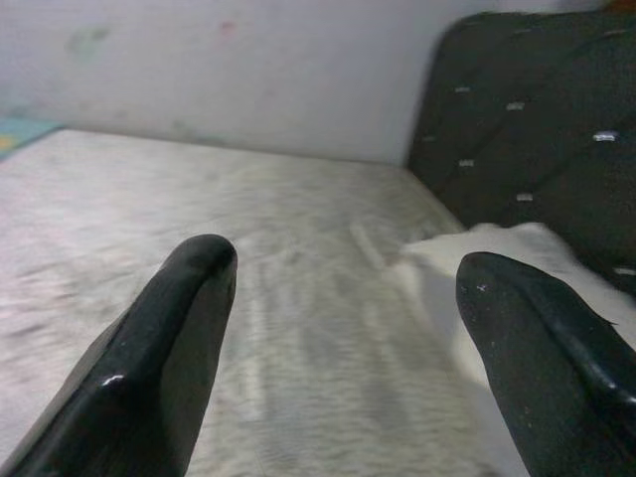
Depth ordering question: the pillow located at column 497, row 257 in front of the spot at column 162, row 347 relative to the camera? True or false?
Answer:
false
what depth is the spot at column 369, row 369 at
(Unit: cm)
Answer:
59.3 cm, roughly.
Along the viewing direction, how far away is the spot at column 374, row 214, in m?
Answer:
It's roughly 1.084 m from the lens.
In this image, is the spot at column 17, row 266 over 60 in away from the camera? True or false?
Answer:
false
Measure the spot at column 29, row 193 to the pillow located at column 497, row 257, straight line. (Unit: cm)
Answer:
They're about 106.2 cm apart.
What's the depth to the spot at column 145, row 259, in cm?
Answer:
Close to 73.7 cm.
